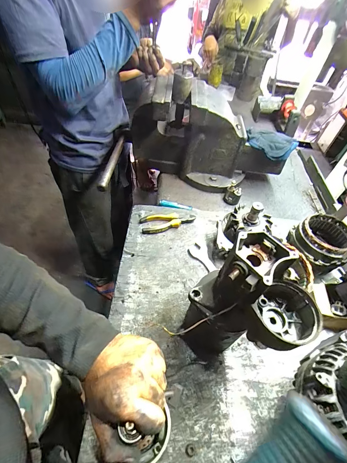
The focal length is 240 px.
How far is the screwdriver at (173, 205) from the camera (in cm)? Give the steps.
Edges: (158, 202), (192, 207)
Real size across the line of sight ≈ 10.7 cm
Apparent size = √((192 − 158)² + (207 − 202)²) = 34 px
Distance = focal length × real size ÷ apparent size = 240 × 10.7 ÷ 34 = 75.5 cm
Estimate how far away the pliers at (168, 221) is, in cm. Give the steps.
Edges: (139, 223), (195, 216)
Real size across the line of sight ≈ 15.8 cm
Apparent size = √((195 − 139)² + (223 − 216)²) = 56 px
Distance = focal length × real size ÷ apparent size = 240 × 15.8 ÷ 56 = 67.7 cm
